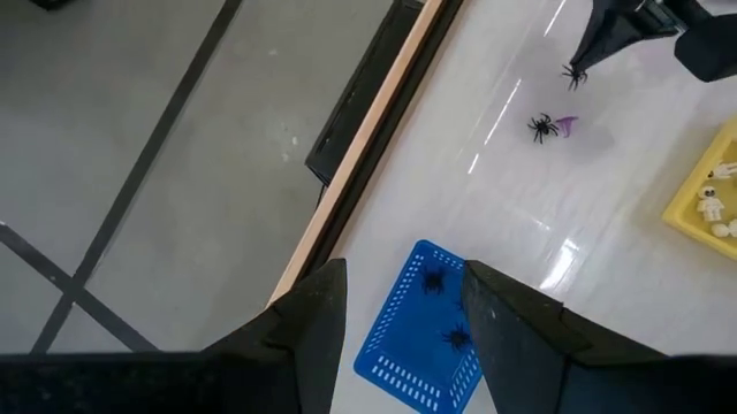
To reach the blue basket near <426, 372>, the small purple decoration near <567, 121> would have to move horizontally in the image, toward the left.
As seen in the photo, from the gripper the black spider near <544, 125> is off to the right.
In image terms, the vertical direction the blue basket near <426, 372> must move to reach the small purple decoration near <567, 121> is up.
